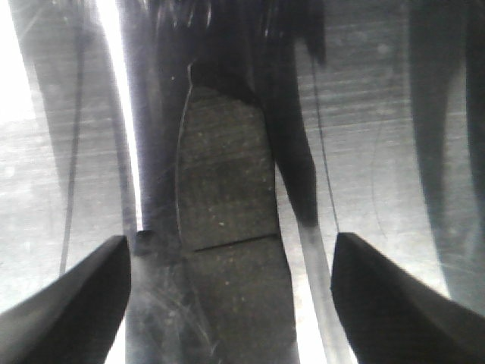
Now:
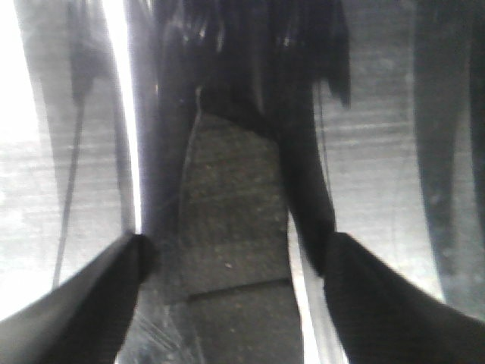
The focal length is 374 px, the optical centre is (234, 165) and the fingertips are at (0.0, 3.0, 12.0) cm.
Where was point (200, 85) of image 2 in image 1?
[190, 61]
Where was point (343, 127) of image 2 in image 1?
[323, 95]
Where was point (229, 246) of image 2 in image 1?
[221, 206]
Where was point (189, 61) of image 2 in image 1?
[180, 40]
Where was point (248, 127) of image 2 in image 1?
[236, 96]
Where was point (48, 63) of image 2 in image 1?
[52, 46]
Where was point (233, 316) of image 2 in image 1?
[227, 270]
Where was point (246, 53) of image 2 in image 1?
[230, 30]
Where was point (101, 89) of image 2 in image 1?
[100, 68]
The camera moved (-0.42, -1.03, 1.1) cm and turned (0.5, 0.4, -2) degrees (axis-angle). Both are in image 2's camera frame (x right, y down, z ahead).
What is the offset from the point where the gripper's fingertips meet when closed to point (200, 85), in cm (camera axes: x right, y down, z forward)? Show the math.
Match in image 1: (190, 61)
Lens distortion: small
Corrected for the turn = (190, 61) rotated by (-0.5, -0.4, 2) degrees = (191, 63)
Disparity in y = 63 - 85 = -22 px
Pixels from centre = 63 - 165 = -102 px
Depth = (focal length * move down - pixels from centre * move ahead) / disparity = (374 * (-1.03) - (-102) * 1.1) / (-22) = (-385.22 - (-112.2)) / (-22) = -273.02 / (-22) = 12.4 cm
Right of the camera = (x - centre x) * depth / focal length = (200 - 234) * 12.4 / 374 = -1.1 cm
Down from the camera = (y - centre y) * depth / focal length = (85 - 165) * 12.4 / 374 = -2.7 cm
Offset = (right, down, depth) - fingertips = (-1.1, -2.7, 12.4) - (0.0, 3.0, 12.0) = (-1.1, -5.7, 0.4) cm
Between the fingers? no
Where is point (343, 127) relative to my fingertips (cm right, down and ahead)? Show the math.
Match in image 1: (323, 95)
Lens distortion: small
Corrected for the turn = (323, 95) rotated by (-0.5, -0.4, 2) degrees = (322, 102)
Disparity in y = 102 - 127 = -25 px
Pixels from centre = 102 - 165 = -63 px
Depth = (focal length * move down - pixels from centre * move ahead) / disparity = (374 * (-1.03) - (-63) * 1.1) / (-25) = (-385.22 - (-69.3)) / (-25) = -315.92 / (-25) = 12.6 cm
Right of the camera = (x - centre x) * depth / focal length = (343 - 234) * 12.6 / 374 = 3.7 cm
Down from the camera = (y - centre y) * depth / focal length = (127 - 165) * 12.6 / 374 = -1.3 cm
Offset = (right, down, depth) - fingertips = (3.7, -1.3, 12.6) - (0.0, 3.0, 12.0) = (3.7, -4.3, 0.6) cm
Between the fingers? no
